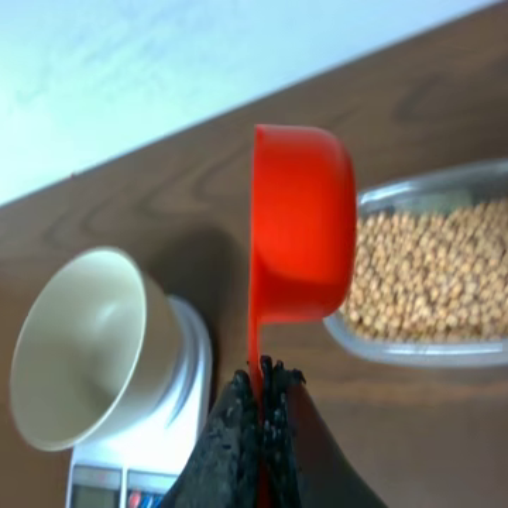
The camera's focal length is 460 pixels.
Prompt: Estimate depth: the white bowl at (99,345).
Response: about 45.2 cm

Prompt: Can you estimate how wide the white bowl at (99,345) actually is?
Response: about 16.5 cm

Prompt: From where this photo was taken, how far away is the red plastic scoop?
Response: about 9.9 cm

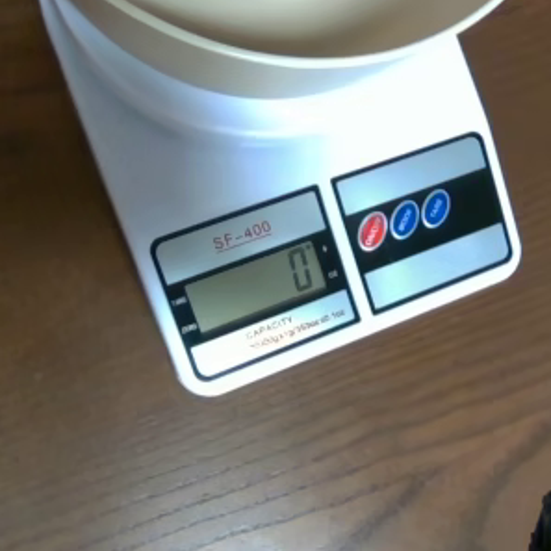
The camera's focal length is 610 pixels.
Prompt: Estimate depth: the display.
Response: about 22.6 cm

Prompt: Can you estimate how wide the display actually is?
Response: about 1.9 cm

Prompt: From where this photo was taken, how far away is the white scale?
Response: about 22.8 cm

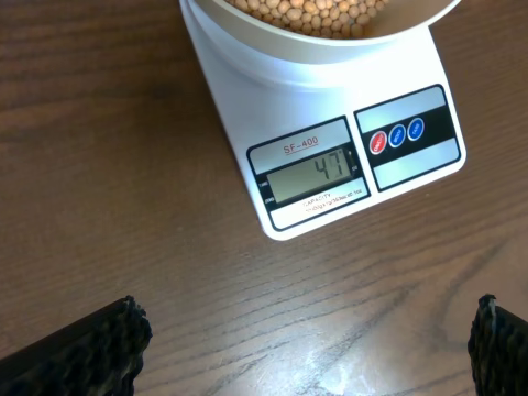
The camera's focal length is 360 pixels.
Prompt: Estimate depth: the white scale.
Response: about 22.8 cm

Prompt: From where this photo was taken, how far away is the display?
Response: about 22.6 cm

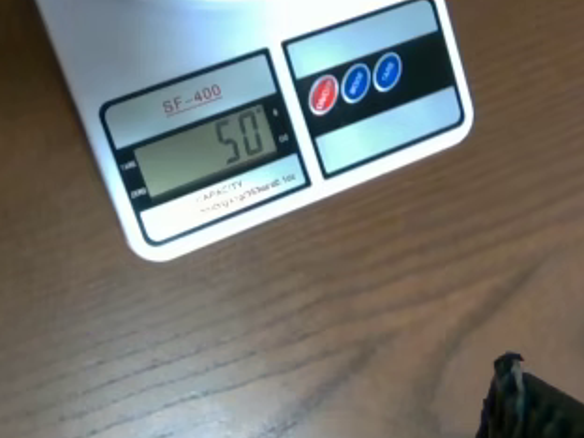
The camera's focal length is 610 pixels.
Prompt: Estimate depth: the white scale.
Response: about 22.8 cm

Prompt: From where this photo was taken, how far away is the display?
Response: about 22.6 cm

